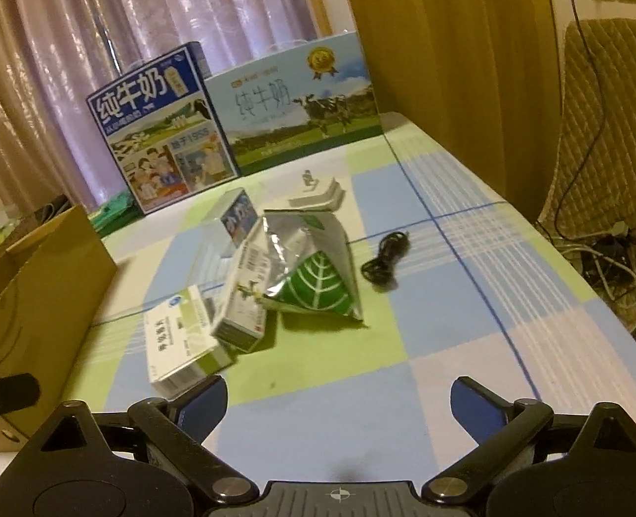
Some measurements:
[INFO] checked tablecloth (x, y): (464,316)
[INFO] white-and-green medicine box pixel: (182,340)
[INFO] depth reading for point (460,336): 0.255 metres
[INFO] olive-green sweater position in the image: no olive-green sweater visible
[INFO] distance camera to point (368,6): 0.626 metres
